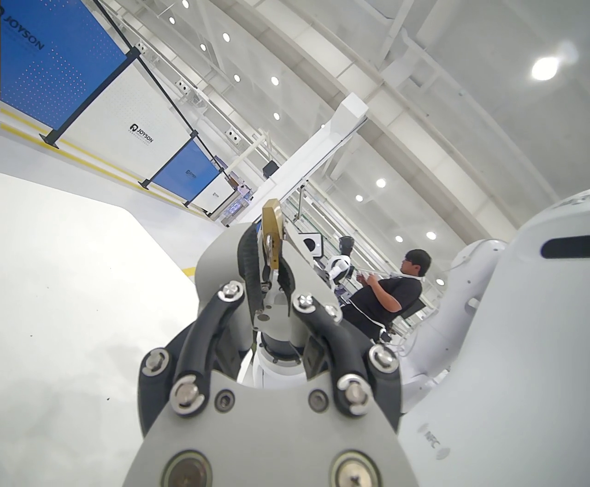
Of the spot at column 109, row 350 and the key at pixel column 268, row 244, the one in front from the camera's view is the key at pixel column 268, row 244.
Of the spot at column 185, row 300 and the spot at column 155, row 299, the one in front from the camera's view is the spot at column 155, row 299.
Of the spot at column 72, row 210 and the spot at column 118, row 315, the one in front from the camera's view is the spot at column 118, row 315.
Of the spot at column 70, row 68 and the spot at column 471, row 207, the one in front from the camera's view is the spot at column 70, row 68.
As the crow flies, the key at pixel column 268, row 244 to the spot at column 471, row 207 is 766 centimeters.
